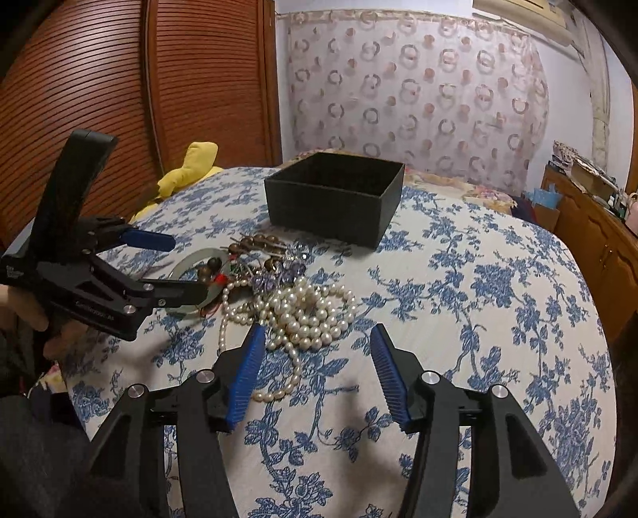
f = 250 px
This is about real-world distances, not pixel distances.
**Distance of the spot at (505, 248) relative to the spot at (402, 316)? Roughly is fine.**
183mm

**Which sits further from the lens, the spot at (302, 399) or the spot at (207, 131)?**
the spot at (207, 131)

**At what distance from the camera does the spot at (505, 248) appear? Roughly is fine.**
233mm

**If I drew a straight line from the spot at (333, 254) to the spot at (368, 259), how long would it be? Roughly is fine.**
34mm

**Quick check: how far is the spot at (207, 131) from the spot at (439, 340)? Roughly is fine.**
1156mm

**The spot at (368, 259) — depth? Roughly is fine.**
226mm

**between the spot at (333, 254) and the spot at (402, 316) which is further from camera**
the spot at (333, 254)

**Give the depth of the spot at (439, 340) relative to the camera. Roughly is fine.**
154mm

